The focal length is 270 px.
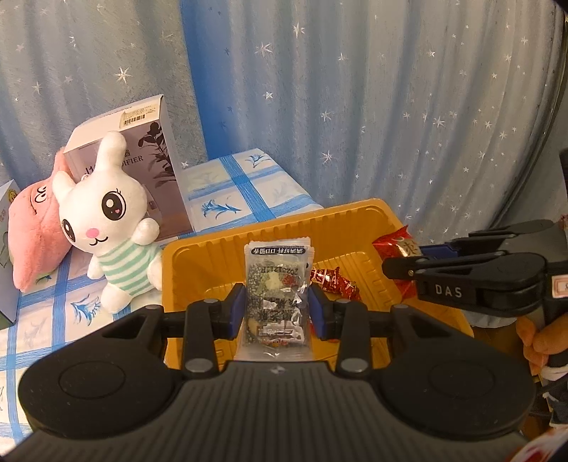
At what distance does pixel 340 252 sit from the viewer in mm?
340

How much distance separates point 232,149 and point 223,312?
0.516 meters

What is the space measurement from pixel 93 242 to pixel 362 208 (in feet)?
1.046

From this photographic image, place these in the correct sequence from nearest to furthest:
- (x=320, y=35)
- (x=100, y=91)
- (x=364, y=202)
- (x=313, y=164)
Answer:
(x=364, y=202) < (x=100, y=91) < (x=320, y=35) < (x=313, y=164)

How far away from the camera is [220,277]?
31.0cm

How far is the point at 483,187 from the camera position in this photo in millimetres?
783

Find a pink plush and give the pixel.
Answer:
[32, 231]

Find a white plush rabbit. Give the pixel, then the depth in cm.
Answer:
[107,217], 23.4 cm

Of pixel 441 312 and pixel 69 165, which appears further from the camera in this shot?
pixel 69 165

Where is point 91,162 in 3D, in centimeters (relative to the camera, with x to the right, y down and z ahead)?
(-22.5, -7.6, 25.7)

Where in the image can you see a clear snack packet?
(277,284)

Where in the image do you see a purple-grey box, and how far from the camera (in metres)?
(135, 156), 0.280 metres

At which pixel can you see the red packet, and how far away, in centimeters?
(394, 245), 20.9 centimeters

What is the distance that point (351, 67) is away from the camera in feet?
1.520

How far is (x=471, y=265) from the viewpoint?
0.127 meters

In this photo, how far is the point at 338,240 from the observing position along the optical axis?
0.329 m

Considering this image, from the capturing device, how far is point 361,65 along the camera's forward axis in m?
0.453

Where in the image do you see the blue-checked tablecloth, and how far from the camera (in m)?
(241, 192), 0.454 m

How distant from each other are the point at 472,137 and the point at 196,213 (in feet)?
2.901

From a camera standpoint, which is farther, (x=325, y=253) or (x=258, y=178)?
(x=258, y=178)

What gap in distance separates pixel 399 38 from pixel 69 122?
0.718 meters

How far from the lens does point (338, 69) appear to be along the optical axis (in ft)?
1.539

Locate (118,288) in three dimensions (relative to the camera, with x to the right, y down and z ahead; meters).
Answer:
(-0.192, 0.076, 0.272)
